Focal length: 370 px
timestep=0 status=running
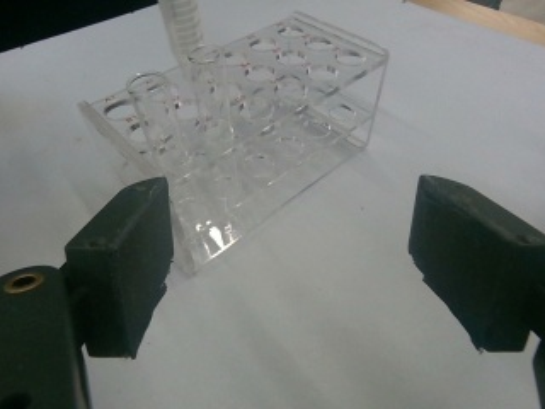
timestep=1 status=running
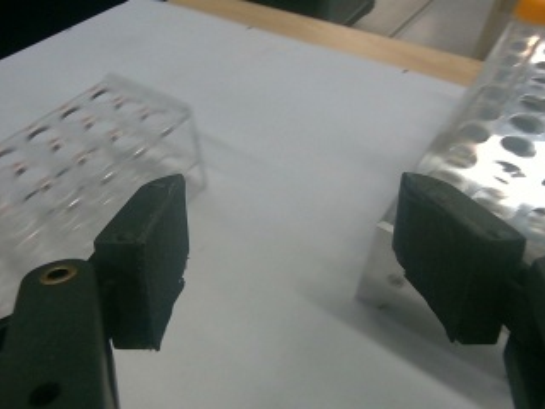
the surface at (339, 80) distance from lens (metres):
0.374
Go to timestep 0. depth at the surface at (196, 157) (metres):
0.164
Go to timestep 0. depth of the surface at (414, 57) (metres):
0.349
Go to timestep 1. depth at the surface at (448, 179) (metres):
0.183
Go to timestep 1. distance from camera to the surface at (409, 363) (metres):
0.196
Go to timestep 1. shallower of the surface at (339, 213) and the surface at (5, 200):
surface at (5, 200)
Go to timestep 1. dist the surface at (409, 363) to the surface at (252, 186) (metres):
0.157
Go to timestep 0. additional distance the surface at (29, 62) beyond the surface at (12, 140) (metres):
0.074
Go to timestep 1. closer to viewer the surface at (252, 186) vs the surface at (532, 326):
surface at (532, 326)
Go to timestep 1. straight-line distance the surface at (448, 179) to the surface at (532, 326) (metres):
0.129
